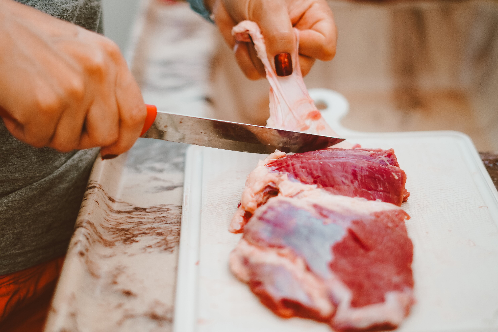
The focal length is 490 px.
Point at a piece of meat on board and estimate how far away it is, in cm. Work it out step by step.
Pixel: (325, 176)
Edge pixels: (244, 188), (400, 168)
Span in the image = sqrt((400 - 244)^2 + (188 - 168)^2) = 157 px
Actual span ≈ 12.4 cm
Depth = focal length * actual span / span in the image = 490 * 12.4 / 157 = 38.7 cm
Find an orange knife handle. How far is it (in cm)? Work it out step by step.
Pixel: (149, 118)
Edge pixels: (141, 135), (153, 105)
Span in the image = sqrt((153 - 141)^2 + (135 - 105)^2) = 32 px
Actual span ≈ 2.5 cm
Depth = focal length * actual span / span in the image = 490 * 2.5 / 32 = 38.3 cm
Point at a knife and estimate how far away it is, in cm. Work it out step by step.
Pixel: (230, 135)
Edge pixels: (145, 124), (342, 141)
Span in the image = sqrt((342 - 145)^2 + (141 - 124)^2) = 198 px
Actual span ≈ 16.6 cm
Depth = focal length * actual span / span in the image = 490 * 16.6 / 198 = 41.1 cm
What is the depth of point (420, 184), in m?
0.427
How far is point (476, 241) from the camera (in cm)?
37.4
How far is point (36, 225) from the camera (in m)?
0.430
